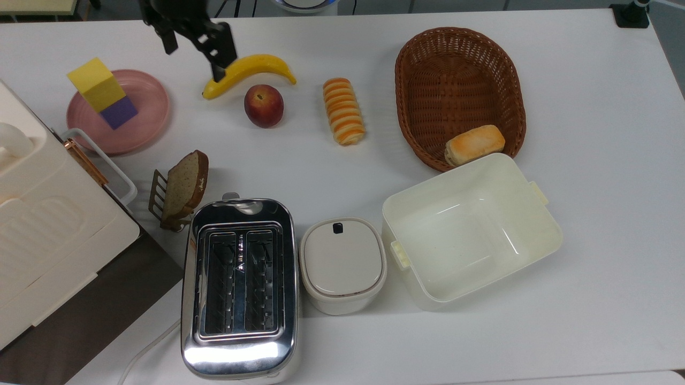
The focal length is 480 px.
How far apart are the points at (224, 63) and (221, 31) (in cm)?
4.6
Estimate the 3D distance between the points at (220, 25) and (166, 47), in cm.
13.7
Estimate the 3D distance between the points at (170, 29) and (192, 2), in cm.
12.8
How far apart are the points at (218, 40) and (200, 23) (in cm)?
3.2
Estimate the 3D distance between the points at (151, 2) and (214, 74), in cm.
12.6
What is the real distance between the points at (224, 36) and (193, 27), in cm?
4.3
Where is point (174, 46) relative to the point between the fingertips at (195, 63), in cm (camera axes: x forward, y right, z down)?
0.7, -3.3, -2.8
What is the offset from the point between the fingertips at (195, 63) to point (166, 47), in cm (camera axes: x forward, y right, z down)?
-0.8, -4.0, -2.3
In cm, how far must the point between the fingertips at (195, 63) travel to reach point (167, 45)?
4.7
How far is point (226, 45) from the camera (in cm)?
63.9
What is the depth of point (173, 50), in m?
0.73
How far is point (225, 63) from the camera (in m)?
0.65
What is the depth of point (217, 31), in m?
0.62
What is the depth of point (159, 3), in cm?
58.8
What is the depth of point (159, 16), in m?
0.69
